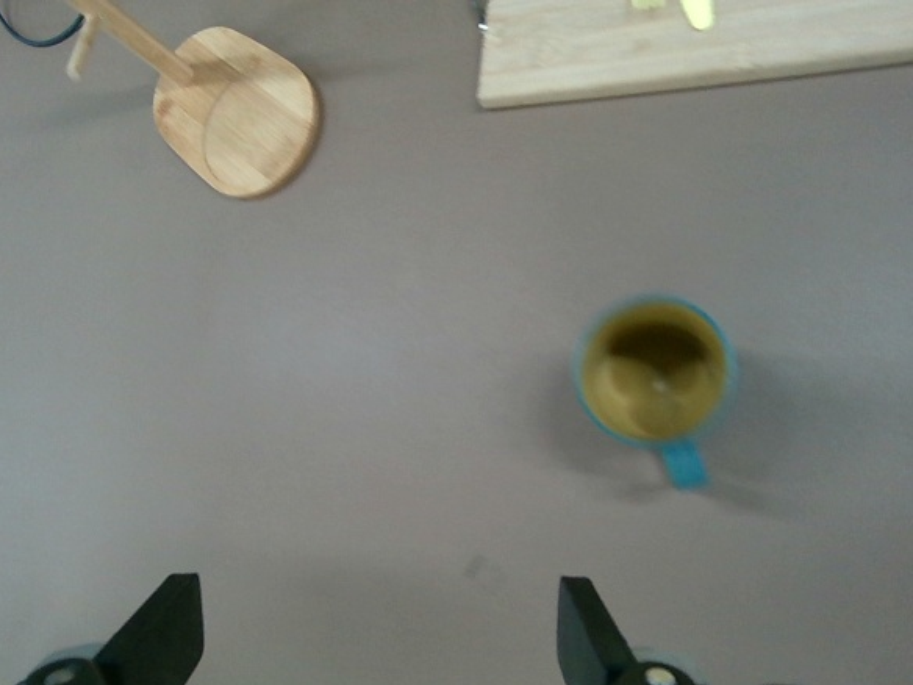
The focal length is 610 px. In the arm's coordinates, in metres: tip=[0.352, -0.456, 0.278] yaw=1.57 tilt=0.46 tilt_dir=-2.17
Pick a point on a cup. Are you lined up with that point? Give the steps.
Cup: at (654, 366)
Going straight down, the gripper lands at: (559, 529)
Error right in the picture: about 0.072 m
Error up in the picture: about 0.106 m
Picture right, in the arm's axes = (cos(yaw), sin(yaw)) = (cos(1.57), sin(1.57)) = (0.001, 1.000)
Picture up, in the arm's axes = (-sin(yaw), cos(yaw)) = (-1.000, 0.001)
Move = error right * picture right + error up * picture up = 0.072 * (0.001, 1.000) + 0.106 * (-1.000, 0.001) = (-0.106, 0.072) m
Goal = tip + move = (0.352, -0.456) + (-0.106, 0.072) = (0.246, -0.384) m
Length of the move = sqrt((-0.106)^2 + 0.072^2) = 0.128 m
Lined up (within 0.02 m)? 0.128 >= 0.02, so no
